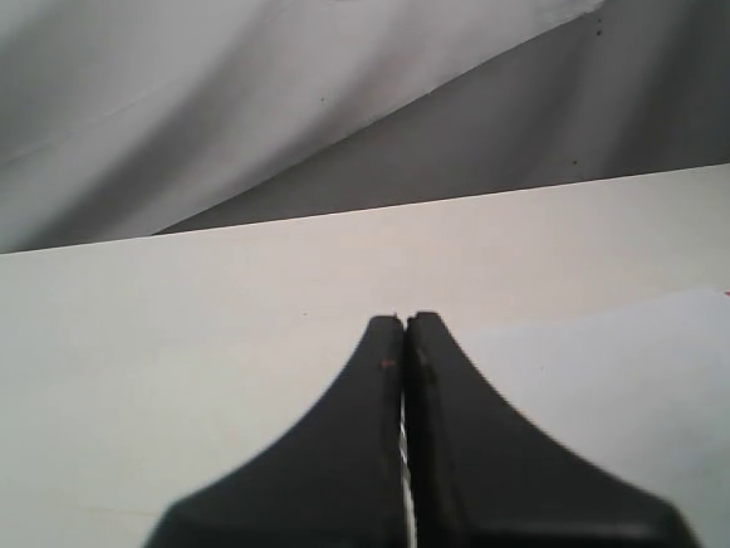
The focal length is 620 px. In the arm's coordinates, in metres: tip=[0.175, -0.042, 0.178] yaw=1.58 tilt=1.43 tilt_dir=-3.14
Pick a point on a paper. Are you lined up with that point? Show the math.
Paper: pixel (652, 373)
Spot straight below the gripper: below the picture
Error right in the picture ≈ 0.183 m
Error up in the picture ≈ 0.247 m
Picture right, in the arm's axes = (cos(yaw), sin(yaw)) = (cos(1.58), sin(1.58)) = (-0.009, 1.000)
Picture up, in the arm's axes = (-sin(yaw), cos(yaw)) = (-1.000, -0.009)
Move = error right × picture right + error up × picture up = 0.183 × (-0.009, 1.000) + 0.247 × (-1.000, -0.009) = (-0.249, 0.181) m
Target = tip + move = (0.175, -0.042) + (-0.249, 0.181) = (-0.074, 0.139) m
Distance to move = √((-0.249)² + 0.181²) = 0.308 m
Lined up (within 0.02 m)? 0.308 ≥ 0.02, so no
